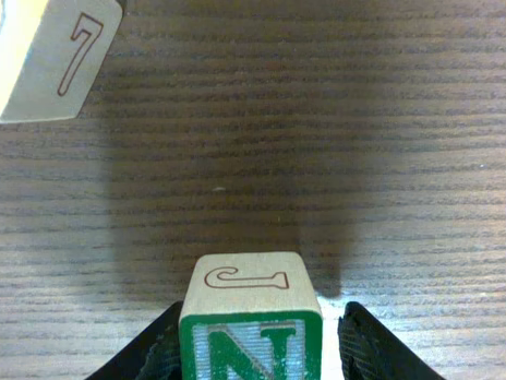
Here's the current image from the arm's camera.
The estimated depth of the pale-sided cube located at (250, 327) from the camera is 7 centimeters.
